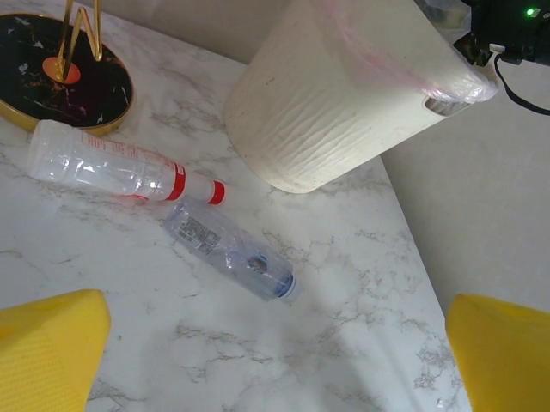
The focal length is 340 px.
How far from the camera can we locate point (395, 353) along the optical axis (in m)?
0.539

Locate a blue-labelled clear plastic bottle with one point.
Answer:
(228, 249)

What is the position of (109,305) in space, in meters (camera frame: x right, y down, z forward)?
(-0.156, 0.096, 0.317)

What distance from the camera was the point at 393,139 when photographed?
425mm

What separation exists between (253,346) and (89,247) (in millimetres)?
209

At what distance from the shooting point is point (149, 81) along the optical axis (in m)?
0.465

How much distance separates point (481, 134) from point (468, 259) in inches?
10.33

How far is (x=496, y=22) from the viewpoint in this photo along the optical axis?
1.017 ft

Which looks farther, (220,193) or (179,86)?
(179,86)

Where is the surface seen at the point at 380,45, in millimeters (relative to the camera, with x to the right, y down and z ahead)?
(103, -154, 322)

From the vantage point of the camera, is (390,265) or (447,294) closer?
(390,265)

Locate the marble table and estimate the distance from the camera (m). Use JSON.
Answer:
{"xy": [361, 343], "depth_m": 0.500}

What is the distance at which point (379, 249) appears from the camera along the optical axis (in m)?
0.635

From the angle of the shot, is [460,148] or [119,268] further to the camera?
[460,148]

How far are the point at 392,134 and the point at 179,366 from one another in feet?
1.161

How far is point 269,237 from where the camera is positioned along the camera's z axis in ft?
1.571

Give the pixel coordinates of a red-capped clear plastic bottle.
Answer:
[107,167]

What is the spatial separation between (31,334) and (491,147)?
2.603 ft

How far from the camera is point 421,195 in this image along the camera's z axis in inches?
30.81

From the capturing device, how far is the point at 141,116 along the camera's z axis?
1.420 ft
